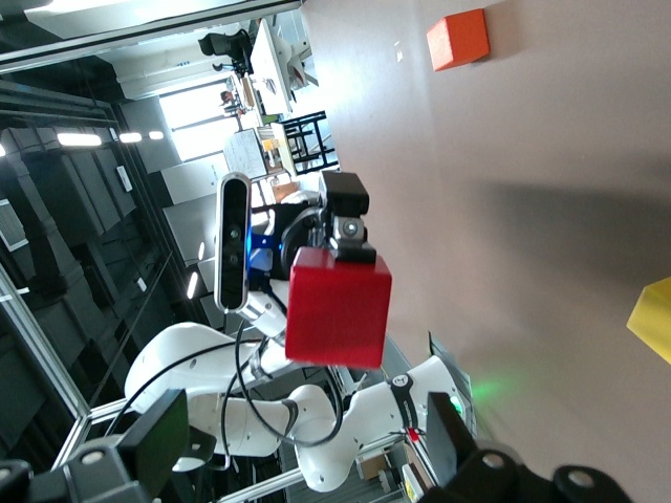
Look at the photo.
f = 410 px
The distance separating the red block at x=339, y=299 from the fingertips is 9.9 cm.
